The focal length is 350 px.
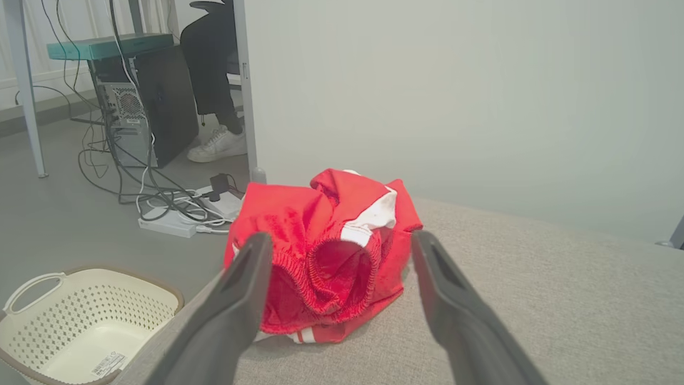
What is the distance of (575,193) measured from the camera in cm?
72.0

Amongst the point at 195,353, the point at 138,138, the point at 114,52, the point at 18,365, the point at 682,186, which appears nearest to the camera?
the point at 195,353

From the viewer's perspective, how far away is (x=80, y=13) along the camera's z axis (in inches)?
90.10

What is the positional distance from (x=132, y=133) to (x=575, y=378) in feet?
5.294

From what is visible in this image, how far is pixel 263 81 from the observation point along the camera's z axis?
33.55 inches

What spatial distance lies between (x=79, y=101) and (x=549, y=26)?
270.1 cm

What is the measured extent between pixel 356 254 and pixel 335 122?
59.5 centimetres

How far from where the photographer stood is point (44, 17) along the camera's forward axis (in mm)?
2156

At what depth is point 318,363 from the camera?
10.90 inches

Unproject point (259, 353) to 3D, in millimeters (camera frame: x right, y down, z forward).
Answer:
(-70, 136, 286)

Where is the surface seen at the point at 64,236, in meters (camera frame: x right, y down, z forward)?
(-0.928, 0.145, 1.152)

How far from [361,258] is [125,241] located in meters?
1.130

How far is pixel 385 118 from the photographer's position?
2.610 feet

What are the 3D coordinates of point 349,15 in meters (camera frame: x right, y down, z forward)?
(0.015, -0.358, 0.734)

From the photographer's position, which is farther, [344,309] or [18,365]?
[18,365]

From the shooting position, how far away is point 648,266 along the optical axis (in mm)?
394

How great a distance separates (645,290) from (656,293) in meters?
0.011

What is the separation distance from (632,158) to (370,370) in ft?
2.283

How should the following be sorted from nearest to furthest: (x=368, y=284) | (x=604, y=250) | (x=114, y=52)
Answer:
(x=368, y=284) → (x=604, y=250) → (x=114, y=52)

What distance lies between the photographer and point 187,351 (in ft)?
0.219

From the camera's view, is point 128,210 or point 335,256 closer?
point 335,256

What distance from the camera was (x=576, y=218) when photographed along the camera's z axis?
0.735 metres

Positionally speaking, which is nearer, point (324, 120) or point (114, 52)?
point (324, 120)
